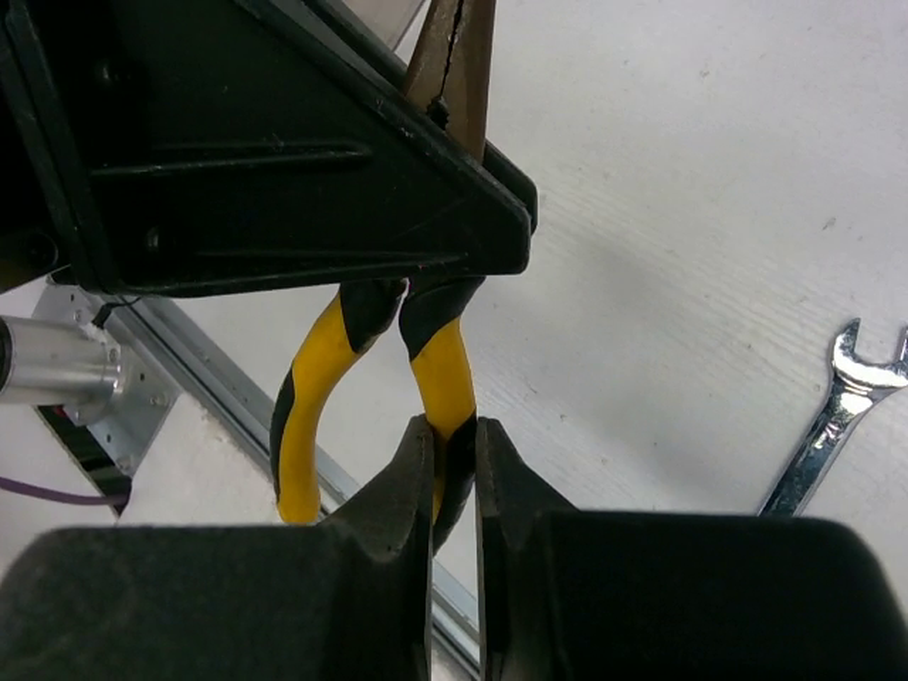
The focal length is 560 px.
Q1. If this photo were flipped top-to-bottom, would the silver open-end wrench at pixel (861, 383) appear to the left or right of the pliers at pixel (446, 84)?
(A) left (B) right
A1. (B) right

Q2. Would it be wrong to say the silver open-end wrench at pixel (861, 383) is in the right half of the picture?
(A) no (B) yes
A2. (A) no

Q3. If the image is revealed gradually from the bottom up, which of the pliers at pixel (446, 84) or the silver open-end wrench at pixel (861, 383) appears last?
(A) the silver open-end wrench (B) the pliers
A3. (B) the pliers

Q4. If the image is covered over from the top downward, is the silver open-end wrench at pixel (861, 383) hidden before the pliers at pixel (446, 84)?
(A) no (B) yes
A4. (A) no

